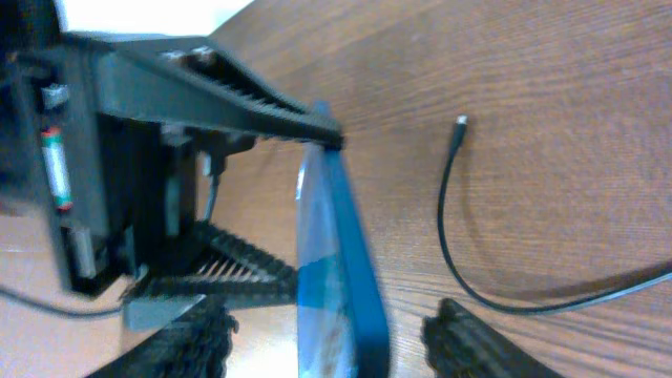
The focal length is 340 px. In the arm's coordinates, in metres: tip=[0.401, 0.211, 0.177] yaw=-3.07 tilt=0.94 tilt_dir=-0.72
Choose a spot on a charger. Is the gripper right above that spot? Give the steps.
Charger: at (459, 133)
Where the gripper would land: (526, 278)
Gap right in the image ≈ -0.037 m
Gap up in the image ≈ 0.109 m
Image right, in the arm's axes = (cos(yaw), sin(yaw)) = (cos(-3.07), sin(-3.07)) = (-0.997, -0.072)
Image up, in the arm's axes = (-sin(yaw), cos(yaw)) = (0.072, -0.997)
Move = gap right * image right + gap up * image up = -0.037 * (-0.997, -0.072) + 0.109 * (0.072, -0.997) = (0.045, -0.106) m
Target = tip + move = (0.401, 0.211) + (0.045, -0.106) = (0.446, 0.105) m
Length of the move = sqrt(0.045^2 + (-0.106)^2) = 0.115 m
Lined up (within 0.02 m)? 0.115 >= 0.02, so no
